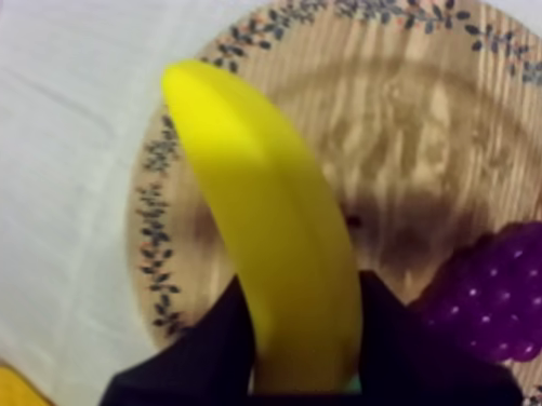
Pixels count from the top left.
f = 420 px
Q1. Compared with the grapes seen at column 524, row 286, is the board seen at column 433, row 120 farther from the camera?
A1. Yep

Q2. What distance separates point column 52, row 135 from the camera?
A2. 306 mm from the camera.

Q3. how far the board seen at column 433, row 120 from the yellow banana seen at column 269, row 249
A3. The distance is about 170 mm.

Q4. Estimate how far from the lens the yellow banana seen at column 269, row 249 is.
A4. Approximately 103 mm.

